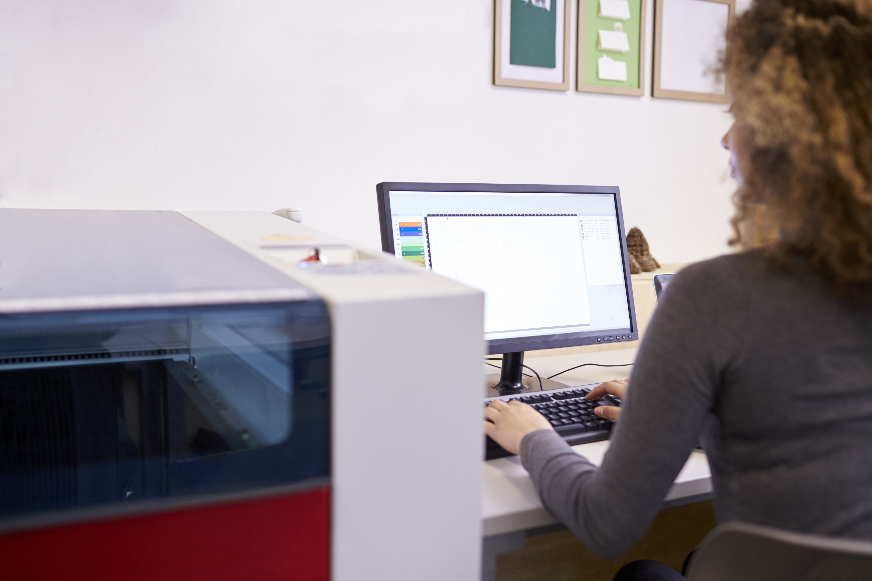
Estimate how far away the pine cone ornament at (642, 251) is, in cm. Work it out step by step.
Endpoints: (631, 228), (654, 270)
Physical span ≈ 14.4 cm
Span in the image = √((654 − 631)² + (270 − 228)²) = 48 px
Focal length ≈ 670 px
Distance from the camera = focal length × physical span / span in the image = 670 × 14.4 / 48 = 201.0 cm
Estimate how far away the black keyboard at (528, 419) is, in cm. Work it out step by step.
Endpoints: (484, 431), (620, 408)
Physical span ≈ 20.5 cm
Span in the image = √((620 − 484)² + (431 − 408)²) = 138 px
Distance from the camera = focal length × physical span / span in the image = 670 × 20.5 / 138 = 99.5 cm
